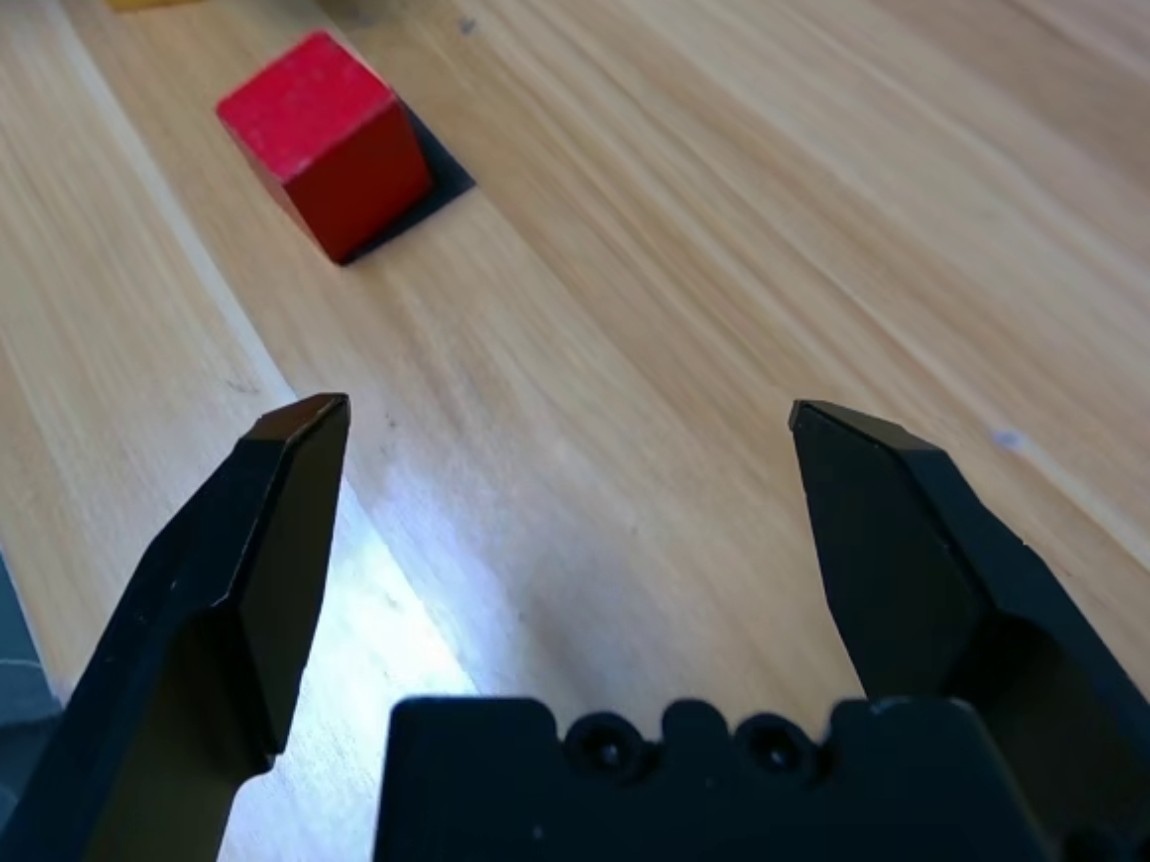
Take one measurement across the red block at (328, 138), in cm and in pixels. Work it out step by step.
Physical size ≈ 5.6 cm
Endpoints: (272, 62), (392, 223)
Size in the image = √((392 − 272)² + (223 − 62)²) = 201 px
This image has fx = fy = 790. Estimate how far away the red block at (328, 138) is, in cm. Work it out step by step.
Distance = focal length × physical size / size in the image = 790 × 5.6 / 201 = 22.0 cm
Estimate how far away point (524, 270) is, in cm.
23.3
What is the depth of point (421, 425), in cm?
21.7
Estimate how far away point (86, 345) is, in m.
0.245
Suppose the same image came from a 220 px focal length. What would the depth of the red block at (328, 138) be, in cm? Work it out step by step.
Distance = focal length × physical size / size in the image = 220 × 5.6 / 201 = 6.1 cm
